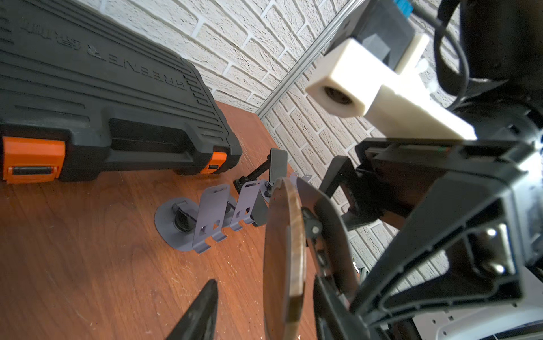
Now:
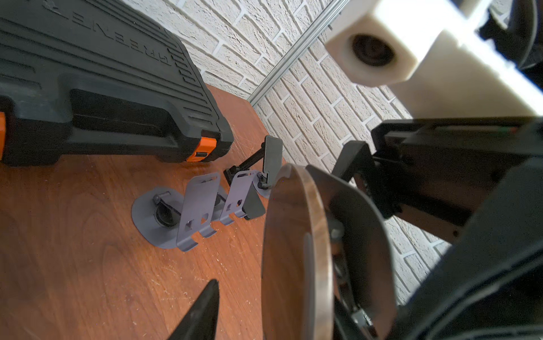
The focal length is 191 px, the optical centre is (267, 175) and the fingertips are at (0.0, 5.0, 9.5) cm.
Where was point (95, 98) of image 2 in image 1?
[127, 124]
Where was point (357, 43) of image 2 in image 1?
[327, 89]
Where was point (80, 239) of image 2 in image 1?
[114, 241]
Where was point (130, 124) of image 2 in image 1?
[154, 143]
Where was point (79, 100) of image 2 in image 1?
[115, 127]
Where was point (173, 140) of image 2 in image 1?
[189, 155]
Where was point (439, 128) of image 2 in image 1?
[401, 146]
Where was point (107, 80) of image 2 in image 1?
[136, 109]
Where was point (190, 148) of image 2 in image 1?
[203, 162]
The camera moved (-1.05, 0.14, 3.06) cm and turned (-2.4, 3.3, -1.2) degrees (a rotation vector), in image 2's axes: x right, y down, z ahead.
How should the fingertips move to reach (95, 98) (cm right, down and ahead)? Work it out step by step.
Same point in image 1: (127, 124)
Lens distortion: small
With the camera's turn undone = (127, 124) rotated by (2.4, -3.3, 1.2) degrees = (109, 110)
Parallax in x = 109 - 95 = 14 px
Pixels from centre = 109 - 267 = -158 px
Depth = (focal length * move right - pixels from centre * move ahead) / parallax = (191 * (-1.05) - (-158) * 3.06) / 14 = (-200.55 - (-483.48)) / 14 = 282.93 / 14 = 20.2 cm
Right of the camera ≈ -18.3 cm
Down from the camera ≈ -7.6 cm
From the fingertips = (right, down, depth) - fingertips = (-18.3, -7.6, 20.2) - (0.0, 5.0, 9.5) = (-18.3, -12.6, 10.7) cm
Would closing now pinch that exact spot? no
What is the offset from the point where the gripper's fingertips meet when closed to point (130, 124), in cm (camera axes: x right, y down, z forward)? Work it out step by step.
Same point in image 1: (154, 143)
Lens distortion: small
With the camera's turn undone = (154, 143) rotated by (2.4, -3.3, 1.2) degrees = (138, 131)
Parallax in x = 138 - 130 = 8 px, too small to triangulate
Depth by eye ≈ 24.4 cm
Right of the camera ≈ -17.5 cm
Down from the camera ≈ -6.1 cm
From the fingertips = (right, down, depth) - fingertips = (-17.5, -6.1, 24.4) - (0.0, 5.0, 9.5) = (-17.5, -11.1, 14.9) cm
Would closing now pinch that exact spot? no
